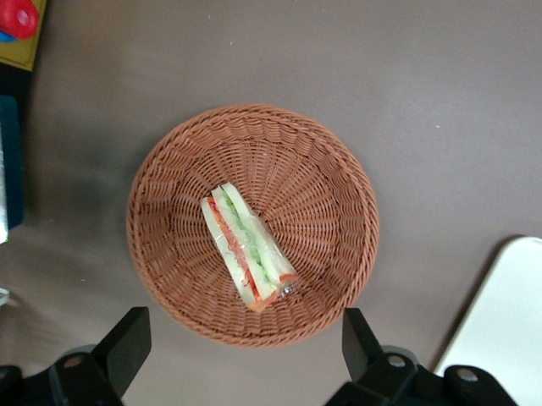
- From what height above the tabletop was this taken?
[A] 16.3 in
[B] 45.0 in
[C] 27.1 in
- [A] 16.3 in
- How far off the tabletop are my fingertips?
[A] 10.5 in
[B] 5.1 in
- [A] 10.5 in
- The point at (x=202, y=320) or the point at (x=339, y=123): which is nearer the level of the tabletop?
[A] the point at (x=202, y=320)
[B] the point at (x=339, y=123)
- [B] the point at (x=339, y=123)
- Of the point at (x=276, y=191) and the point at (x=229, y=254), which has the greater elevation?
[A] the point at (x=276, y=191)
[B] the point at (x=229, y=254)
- [B] the point at (x=229, y=254)
